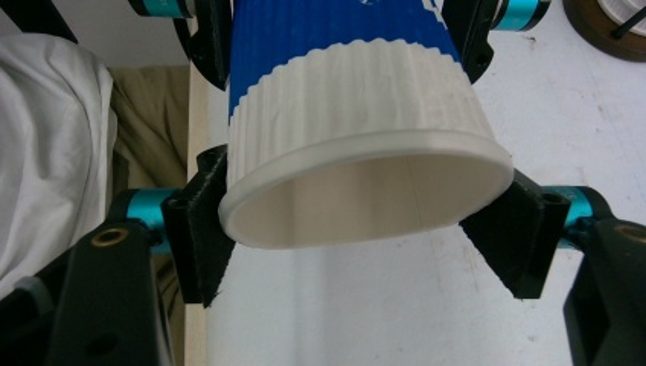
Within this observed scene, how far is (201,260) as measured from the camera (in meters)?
0.079

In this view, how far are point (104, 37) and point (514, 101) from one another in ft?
3.770

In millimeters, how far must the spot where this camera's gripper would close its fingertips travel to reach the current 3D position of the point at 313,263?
104

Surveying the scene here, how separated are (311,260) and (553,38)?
265 mm

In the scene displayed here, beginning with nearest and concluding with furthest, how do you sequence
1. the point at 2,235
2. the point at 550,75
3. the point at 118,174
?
the point at 2,235
the point at 550,75
the point at 118,174

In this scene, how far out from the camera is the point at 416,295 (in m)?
0.202

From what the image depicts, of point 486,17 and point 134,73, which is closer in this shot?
point 486,17

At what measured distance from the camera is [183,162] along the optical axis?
0.315 metres

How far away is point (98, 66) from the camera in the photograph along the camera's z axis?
12.91 inches

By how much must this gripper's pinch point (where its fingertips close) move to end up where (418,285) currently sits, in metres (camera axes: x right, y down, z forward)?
(0.050, 0.057, 0.092)

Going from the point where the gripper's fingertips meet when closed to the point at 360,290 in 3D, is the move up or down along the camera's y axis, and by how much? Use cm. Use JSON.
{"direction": "down", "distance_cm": 5.9}

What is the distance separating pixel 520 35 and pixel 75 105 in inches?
14.80

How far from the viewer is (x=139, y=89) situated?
32.7 centimetres

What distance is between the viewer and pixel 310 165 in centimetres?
5.5

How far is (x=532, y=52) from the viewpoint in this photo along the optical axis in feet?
0.868

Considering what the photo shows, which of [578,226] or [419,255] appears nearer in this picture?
[578,226]

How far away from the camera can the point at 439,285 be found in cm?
20.5

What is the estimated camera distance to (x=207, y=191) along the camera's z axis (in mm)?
81

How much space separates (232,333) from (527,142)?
237 millimetres

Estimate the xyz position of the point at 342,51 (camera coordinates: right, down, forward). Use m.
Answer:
(0.004, -0.025, 0.062)

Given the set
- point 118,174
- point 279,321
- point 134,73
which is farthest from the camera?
point 134,73

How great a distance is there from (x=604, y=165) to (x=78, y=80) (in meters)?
0.434

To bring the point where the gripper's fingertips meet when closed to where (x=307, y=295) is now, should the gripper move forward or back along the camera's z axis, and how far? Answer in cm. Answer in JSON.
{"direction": "forward", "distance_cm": 8.7}

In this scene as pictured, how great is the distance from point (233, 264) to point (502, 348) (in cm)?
16.8

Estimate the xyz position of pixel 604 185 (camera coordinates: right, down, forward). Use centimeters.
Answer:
(19.8, 0.2, 23.2)

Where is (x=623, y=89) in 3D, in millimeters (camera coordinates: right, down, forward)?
(236, -73, 258)

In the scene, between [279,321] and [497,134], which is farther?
[497,134]
